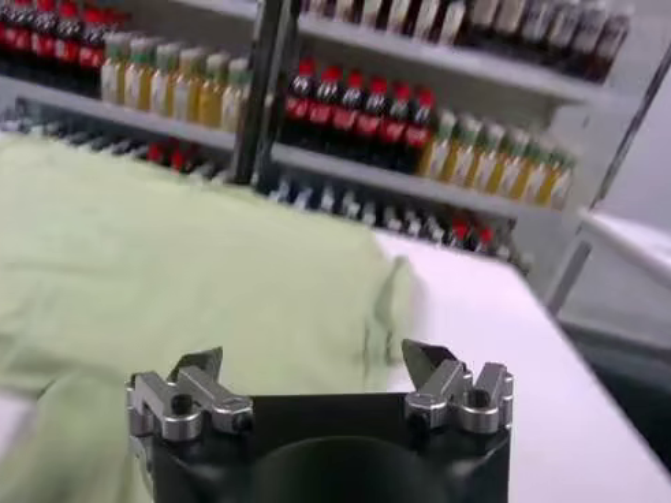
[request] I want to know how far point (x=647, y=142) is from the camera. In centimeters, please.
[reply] 189.8 centimeters
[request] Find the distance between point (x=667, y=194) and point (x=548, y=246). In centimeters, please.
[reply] 87.8 centimeters
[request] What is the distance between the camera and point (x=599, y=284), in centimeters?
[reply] 203.8 centimeters
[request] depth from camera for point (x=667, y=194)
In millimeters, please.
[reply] 1965 millimeters
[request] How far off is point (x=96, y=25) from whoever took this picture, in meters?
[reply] 1.133 meters
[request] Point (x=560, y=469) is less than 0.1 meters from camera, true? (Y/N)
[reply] N
